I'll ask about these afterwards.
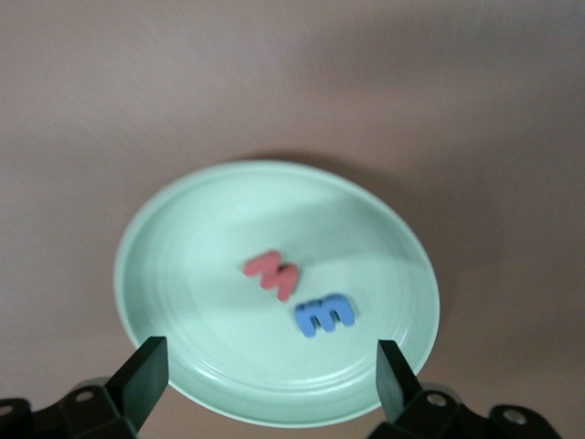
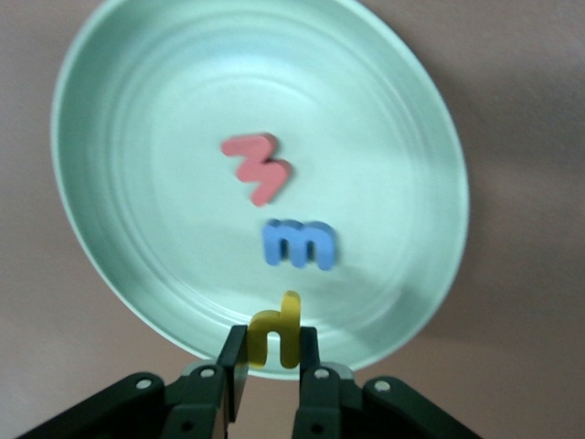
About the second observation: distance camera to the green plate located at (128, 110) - 17.6 cm.
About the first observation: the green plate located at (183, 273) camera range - 23.8 cm.
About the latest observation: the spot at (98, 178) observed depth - 19.3 cm.
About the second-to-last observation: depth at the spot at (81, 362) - 29.2 cm.
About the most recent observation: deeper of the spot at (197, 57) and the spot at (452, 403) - The spot at (452, 403).
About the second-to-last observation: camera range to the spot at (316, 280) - 23.1 cm.
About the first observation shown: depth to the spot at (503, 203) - 20.4 cm.
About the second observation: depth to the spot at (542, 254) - 16.1 cm.
